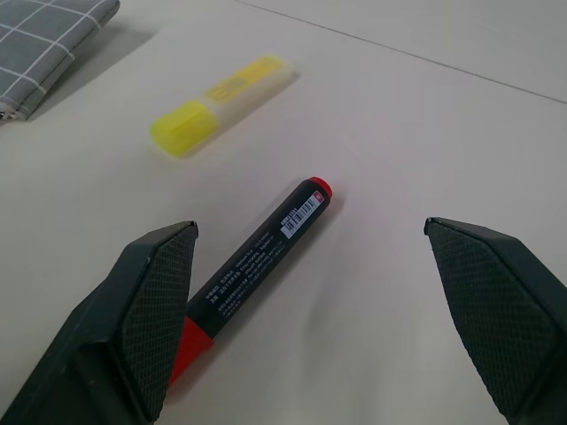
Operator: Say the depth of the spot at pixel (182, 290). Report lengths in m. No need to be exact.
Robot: 0.09 m.
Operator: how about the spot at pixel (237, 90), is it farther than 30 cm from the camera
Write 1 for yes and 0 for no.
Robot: 0
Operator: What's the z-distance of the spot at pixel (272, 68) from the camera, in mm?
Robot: 242 mm.
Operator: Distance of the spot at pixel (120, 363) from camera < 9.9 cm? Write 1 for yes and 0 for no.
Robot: 1
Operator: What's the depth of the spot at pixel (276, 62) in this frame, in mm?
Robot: 247 mm.
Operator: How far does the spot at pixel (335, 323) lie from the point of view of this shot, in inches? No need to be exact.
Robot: 6 in.
